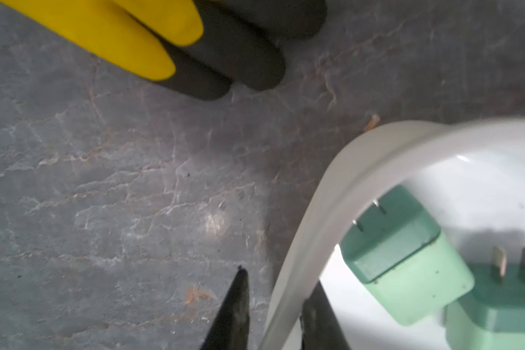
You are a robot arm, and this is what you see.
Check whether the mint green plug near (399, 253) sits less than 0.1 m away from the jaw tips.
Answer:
Yes
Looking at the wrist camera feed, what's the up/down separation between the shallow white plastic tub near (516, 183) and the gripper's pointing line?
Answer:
Moving 0.022 m up aligns it.
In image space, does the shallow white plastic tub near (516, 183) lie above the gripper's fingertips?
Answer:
Yes.
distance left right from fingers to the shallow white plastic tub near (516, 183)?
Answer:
My estimate is 0.115 m right.
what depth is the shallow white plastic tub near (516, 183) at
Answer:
It's roughly 0.118 m from the lens.
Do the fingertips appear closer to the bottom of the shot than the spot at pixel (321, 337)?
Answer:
No.
